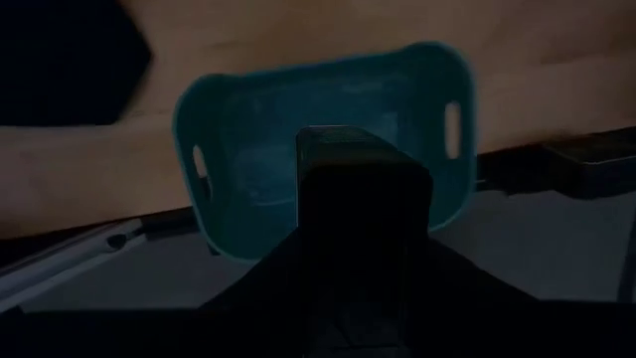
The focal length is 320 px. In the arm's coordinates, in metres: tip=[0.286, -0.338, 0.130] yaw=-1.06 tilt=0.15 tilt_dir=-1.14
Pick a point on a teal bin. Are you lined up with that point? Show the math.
Teal bin: pixel (248, 170)
Going straight down, the gripper lands at: (350, 238)
Offset right in the image ≈ -0.042 m
Offset up in the image ≈ -0.013 m (measured in the arm's xy plane; from this camera angle, the point appears above the landing spot)
Image right, in the arm's axes = (cos(yaw), sin(yaw)) = (cos(-1.06), sin(-1.06)) = (0.489, -0.872)
Image up, in the arm's axes = (-sin(yaw), cos(yaw)) = (0.872, 0.489)
Move = offset right × image right + offset up × image up = -0.042 × (0.489, -0.872) + (-0.013) × (0.872, 0.489) = (-0.032, 0.030) m
Goal = tip + move = (0.286, -0.338) + (-0.032, 0.030) = (0.254, -0.308) m
Length of the move = √((-0.032)² + 0.030²) = 0.044 m
Lined up (within 0.02 m)? 0.044 ≥ 0.02, so no
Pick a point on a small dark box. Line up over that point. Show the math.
Small dark box: pixel (363, 184)
Going straight down, the gripper lands at: (350, 238)
Offset right in the image ≈ -0.005 m (measured in the arm's xy plane; from this camera angle, the point appears right of the landing spot)
Offset up in the image ≈ 0.030 m
Image right, in the arm's axes = (cos(yaw), sin(yaw)) = (cos(-1.06), sin(-1.06)) = (0.489, -0.872)
Image up, in the arm's axes = (-sin(yaw), cos(yaw)) = (0.872, 0.489)
Move = offset right × image right + offset up × image up = -0.005 × (0.489, -0.872) + 0.030 × (0.872, 0.489) = (0.024, 0.019) m
Goal = tip + move = (0.286, -0.338) + (0.024, 0.019) = (0.310, -0.319) m
Length of the move = √(0.024² + 0.019²) = 0.031 m
Already lined up (within 0.02 m)? 0.031 ≥ 0.02, so no
